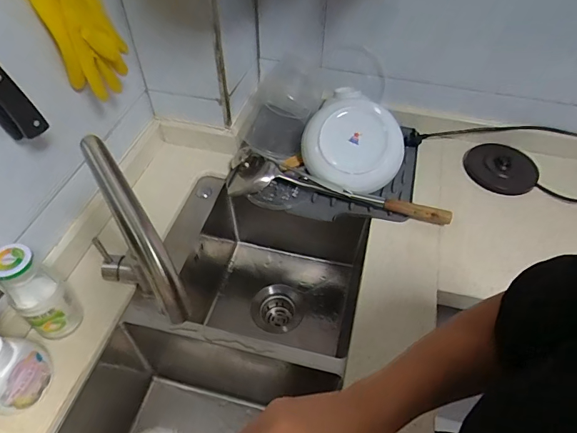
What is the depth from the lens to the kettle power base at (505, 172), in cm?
84.9
